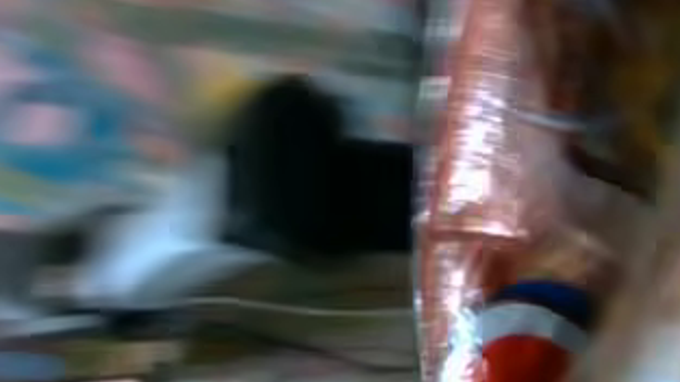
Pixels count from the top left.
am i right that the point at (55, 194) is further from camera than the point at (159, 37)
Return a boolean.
true

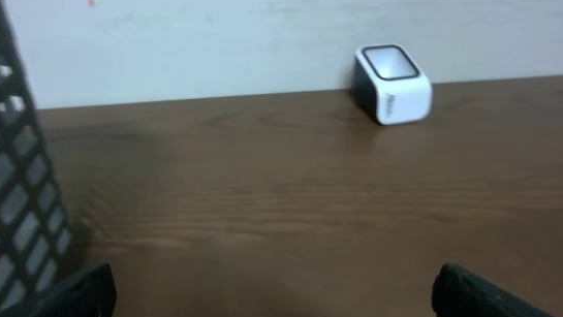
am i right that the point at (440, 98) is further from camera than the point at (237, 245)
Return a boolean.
true

